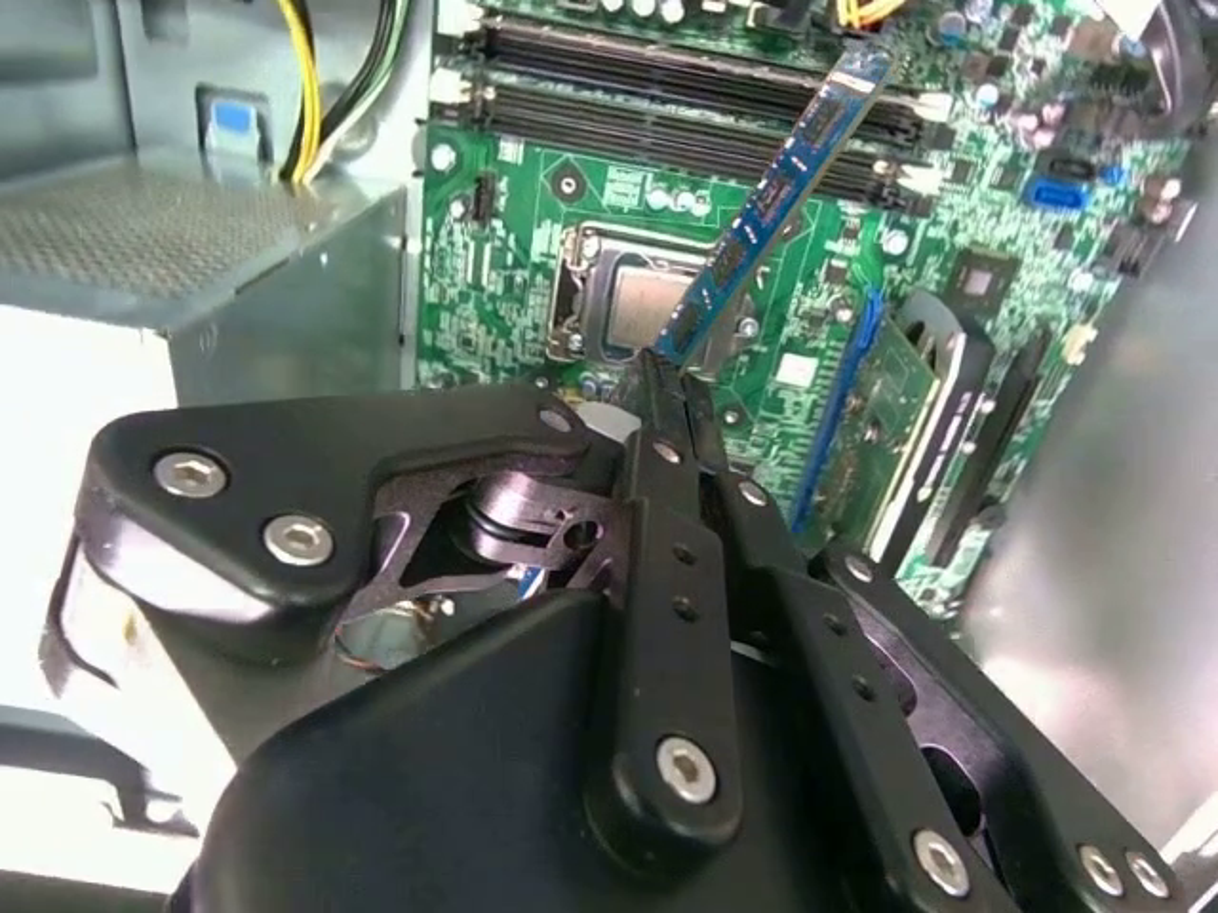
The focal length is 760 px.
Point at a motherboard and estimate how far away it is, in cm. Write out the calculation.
Location: (1003, 189)
Endpoints: (436, 50), (1086, 344)
Size in the image = sqrt((1086 - 436)^2 + (344 - 50)^2) = 713 px
True size: about 24.0 cm
Distance = focal length * true size / size in the image = 760 * 24.0 / 713 = 25.6 cm
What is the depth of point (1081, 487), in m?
0.267
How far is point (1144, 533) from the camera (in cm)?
23.5
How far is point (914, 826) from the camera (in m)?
0.070
